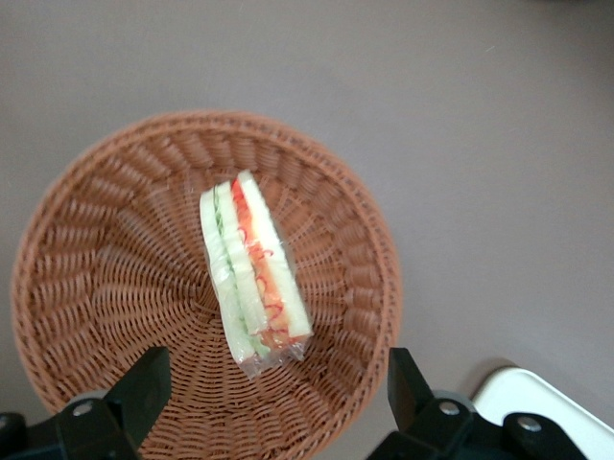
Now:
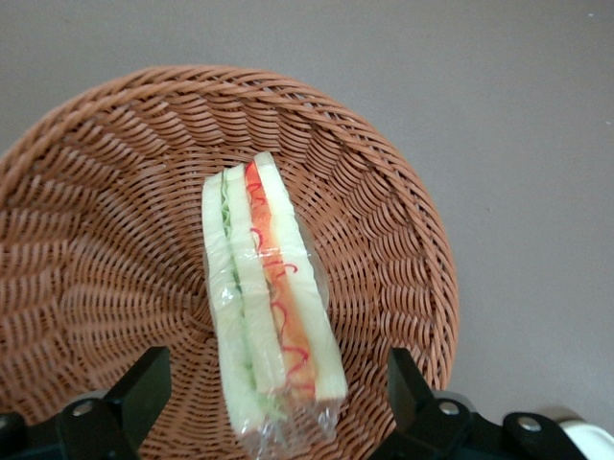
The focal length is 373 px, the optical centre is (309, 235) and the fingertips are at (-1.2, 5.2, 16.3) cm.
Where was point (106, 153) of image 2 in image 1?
[123, 180]
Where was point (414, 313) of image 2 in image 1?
[370, 286]
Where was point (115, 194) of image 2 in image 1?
[131, 210]
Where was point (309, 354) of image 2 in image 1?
[283, 307]
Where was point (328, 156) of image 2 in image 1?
[294, 170]
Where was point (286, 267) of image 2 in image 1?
[265, 252]
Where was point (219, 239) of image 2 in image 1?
[215, 237]
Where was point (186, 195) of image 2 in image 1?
[187, 207]
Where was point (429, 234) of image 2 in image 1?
[373, 224]
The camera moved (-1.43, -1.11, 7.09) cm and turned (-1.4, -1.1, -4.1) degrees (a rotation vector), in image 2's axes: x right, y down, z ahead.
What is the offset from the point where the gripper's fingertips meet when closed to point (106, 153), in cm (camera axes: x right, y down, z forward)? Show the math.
Same point in image 1: (123, 180)
Lens distortion: small
With the camera's turn undone = (123, 180) rotated by (1.4, 1.1, 4.1) degrees = (136, 158)
Shift in x = 136 − 106 = 30 px
Pixels from centre = 136 − 309 = -173 px
Depth = (focal length × move right − pixels from centre × move ahead) / shift = (373 × (-1.43) − (-173) × 7.09) / 30 = (-533.39 − (-1226.57)) / 30 = 693.18 / 30 = 23.1 cm
Right of the camera ≈ -12.7 cm
Down from the camera ≈ -5.1 cm
Offset = (right, down, depth) − fingertips = (-12.7, -5.1, 23.1) − (-1.2, 5.2, 16.3) = (-11.5, -10.3, 6.8) cm
Would closing now pinch that exact spot? no
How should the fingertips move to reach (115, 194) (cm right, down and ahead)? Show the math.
Same point in image 1: (131, 210)
Lens distortion: small
With the camera's turn undone = (131, 210) rotated by (1.4, 1.1, 4.1) degrees = (142, 189)
Shift in x = 142 − 115 = 27 px
Pixels from centre = 142 − 309 = -167 px
Depth = (focal length × move right − pixels from centre × move ahead) / shift = (373 × (-1.43) − (-167) × 7.09) / 27 = (-533.39 − (-1184.03)) / 27 = 650.64 / 27 = 24.1 cm
Right of the camera = (x − centre x) × depth / focal length = (115 − 309) × 24.1 / 373 = -12.5 cm
Down from the camera = (y − centre y) × depth / focal length = (194 − 235) × 24.1 / 373 = -2.6 cm
Offset = (right, down, depth) − fingertips = (-12.5, -2.6, 24.1) − (-1.2, 5.2, 16.3) = (-11.3, -7.8, 7.8) cm
Would closing now pinch that exact spot? no
